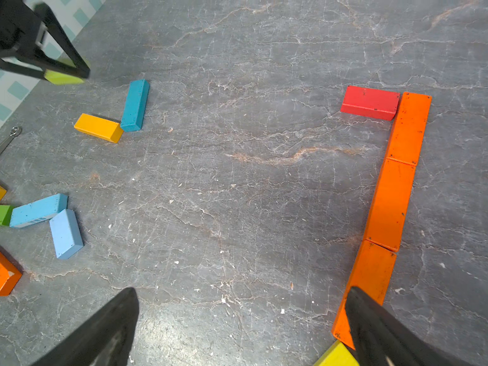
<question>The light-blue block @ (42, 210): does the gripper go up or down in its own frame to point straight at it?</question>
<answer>To aim directly at the light-blue block @ (42, 210), the end effector must shift, in its own frame, down.</answer>
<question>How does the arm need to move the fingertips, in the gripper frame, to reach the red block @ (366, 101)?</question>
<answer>15.2 cm to the right, 5.5 cm up and 21.6 cm forward to get there.</answer>
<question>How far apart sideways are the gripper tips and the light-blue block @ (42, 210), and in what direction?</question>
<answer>Estimate: 30.5 cm to the left.</answer>
